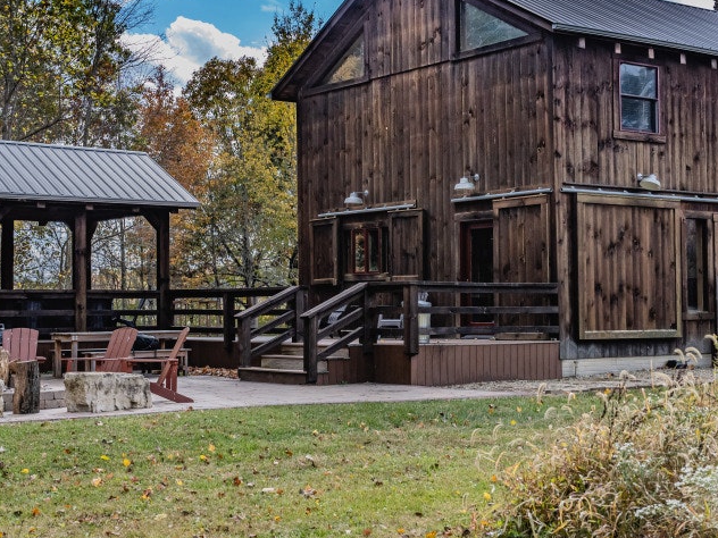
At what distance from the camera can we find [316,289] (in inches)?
832

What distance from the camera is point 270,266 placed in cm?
3403

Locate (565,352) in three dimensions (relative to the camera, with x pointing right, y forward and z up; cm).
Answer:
(304, 1647, -123)

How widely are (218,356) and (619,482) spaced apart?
1395cm

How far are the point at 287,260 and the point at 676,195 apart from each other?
17684 millimetres

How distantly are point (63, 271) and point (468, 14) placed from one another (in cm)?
1699

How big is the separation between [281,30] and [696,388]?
30.7m

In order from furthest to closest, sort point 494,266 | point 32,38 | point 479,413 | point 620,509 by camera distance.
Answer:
point 32,38, point 494,266, point 479,413, point 620,509

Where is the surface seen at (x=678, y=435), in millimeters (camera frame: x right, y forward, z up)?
(1643, 5739, -854)

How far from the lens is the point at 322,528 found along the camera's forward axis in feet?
21.3

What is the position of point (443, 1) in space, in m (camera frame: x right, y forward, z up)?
(1.41, 18.53, 4.47)

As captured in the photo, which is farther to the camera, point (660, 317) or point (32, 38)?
point (32, 38)

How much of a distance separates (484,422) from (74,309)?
32.5 ft

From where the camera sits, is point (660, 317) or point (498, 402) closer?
point (498, 402)

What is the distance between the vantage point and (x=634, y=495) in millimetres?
5515

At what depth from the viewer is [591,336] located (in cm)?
1666

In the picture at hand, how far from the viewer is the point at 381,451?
924 cm

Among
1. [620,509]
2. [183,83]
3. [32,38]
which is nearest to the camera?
[620,509]

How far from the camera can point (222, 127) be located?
35113 mm

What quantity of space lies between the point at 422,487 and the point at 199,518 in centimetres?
151

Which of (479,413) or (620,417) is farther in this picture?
(479,413)

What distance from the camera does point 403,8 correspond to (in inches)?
762

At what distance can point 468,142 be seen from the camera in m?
18.0
